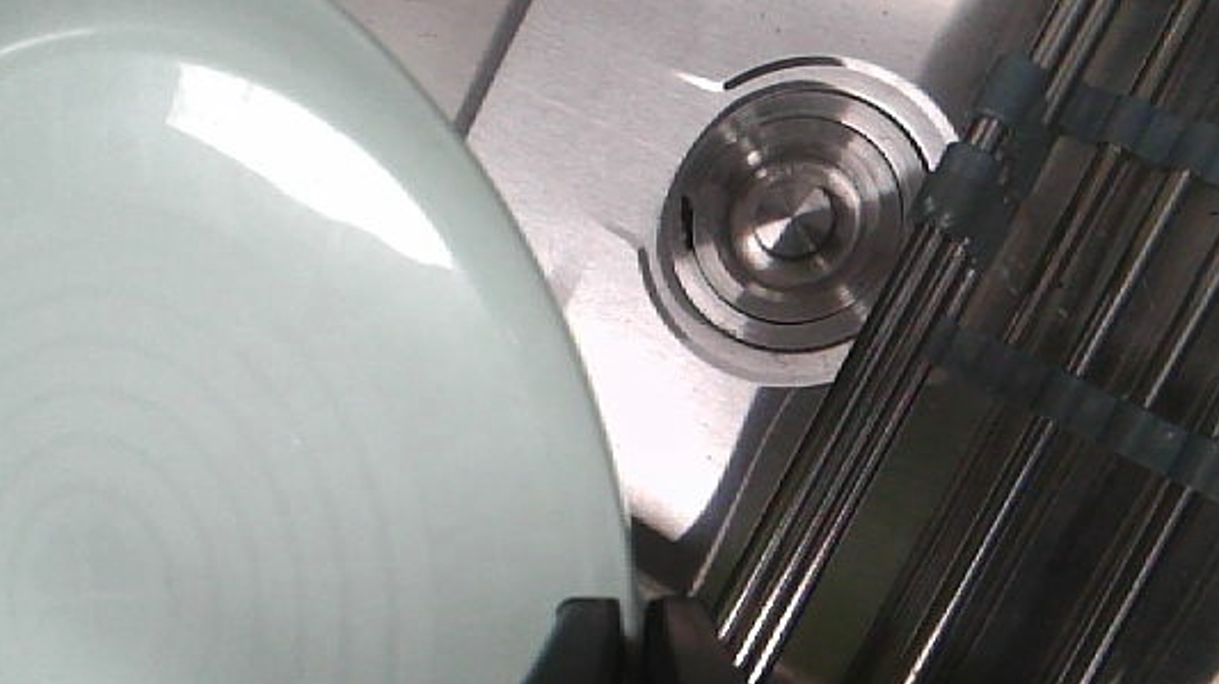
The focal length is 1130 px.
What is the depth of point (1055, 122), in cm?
25.9
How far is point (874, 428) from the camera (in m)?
0.262
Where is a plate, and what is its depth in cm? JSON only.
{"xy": [264, 492], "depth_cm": 14.6}
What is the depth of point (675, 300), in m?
0.459
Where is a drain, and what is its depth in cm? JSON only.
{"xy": [778, 245], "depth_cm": 44.7}
